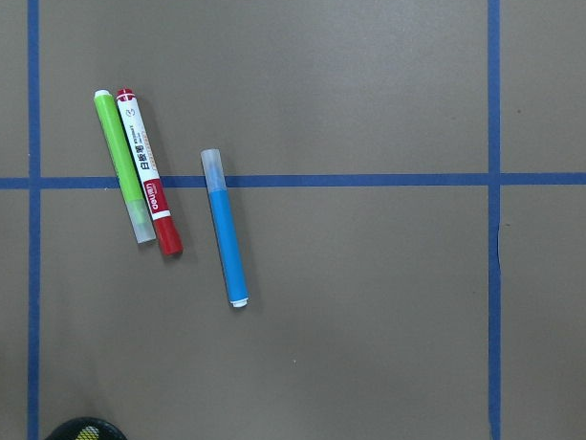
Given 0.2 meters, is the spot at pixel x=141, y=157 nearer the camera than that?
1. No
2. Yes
1
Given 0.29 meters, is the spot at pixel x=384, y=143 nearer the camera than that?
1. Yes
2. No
2
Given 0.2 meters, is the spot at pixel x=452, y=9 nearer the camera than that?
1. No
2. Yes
1
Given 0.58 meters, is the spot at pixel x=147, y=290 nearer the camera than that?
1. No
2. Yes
2
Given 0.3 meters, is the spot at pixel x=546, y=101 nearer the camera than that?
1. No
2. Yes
1
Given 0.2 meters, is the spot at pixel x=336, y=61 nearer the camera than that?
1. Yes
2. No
2
